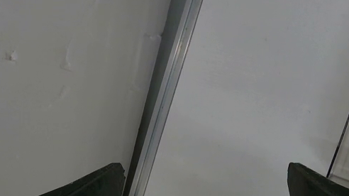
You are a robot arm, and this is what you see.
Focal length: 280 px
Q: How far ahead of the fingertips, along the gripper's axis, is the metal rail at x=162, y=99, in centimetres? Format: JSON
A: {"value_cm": 22.8}
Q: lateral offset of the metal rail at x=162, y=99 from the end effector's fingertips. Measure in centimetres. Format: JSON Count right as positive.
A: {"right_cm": -7.1}
